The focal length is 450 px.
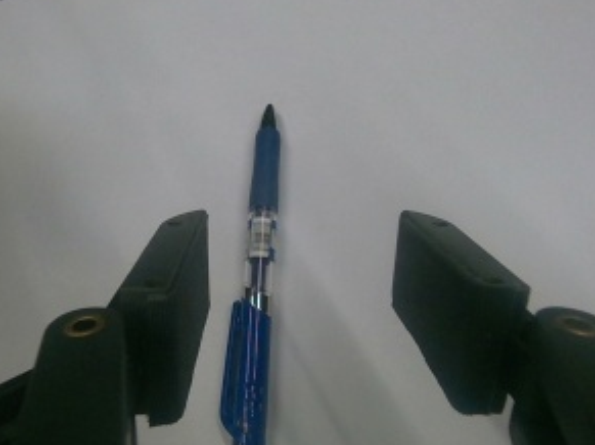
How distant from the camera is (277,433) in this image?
14.9 cm

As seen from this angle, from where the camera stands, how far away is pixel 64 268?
0.174 meters

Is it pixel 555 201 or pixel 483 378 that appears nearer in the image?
pixel 483 378

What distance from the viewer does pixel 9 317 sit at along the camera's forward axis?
0.542ft

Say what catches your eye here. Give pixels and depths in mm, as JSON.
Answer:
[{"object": "blue pen", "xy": [256, 299], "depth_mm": 163}]

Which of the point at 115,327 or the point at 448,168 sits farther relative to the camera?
the point at 448,168

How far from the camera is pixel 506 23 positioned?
0.767ft

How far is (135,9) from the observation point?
0.795ft

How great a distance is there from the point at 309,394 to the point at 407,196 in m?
0.089

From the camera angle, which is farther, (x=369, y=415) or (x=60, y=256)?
(x=60, y=256)

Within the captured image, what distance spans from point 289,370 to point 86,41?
0.202 meters

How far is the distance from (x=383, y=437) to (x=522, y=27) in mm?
207

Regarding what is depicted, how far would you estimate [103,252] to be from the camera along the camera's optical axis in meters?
0.178

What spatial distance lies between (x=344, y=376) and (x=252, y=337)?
3.5cm

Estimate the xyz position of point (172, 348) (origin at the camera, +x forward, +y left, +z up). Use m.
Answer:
(0.069, 0.020, -0.020)

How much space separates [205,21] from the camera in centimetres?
23.7

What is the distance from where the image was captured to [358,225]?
184 millimetres

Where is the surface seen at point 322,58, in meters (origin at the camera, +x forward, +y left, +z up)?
(0.224, -0.012, 0.083)
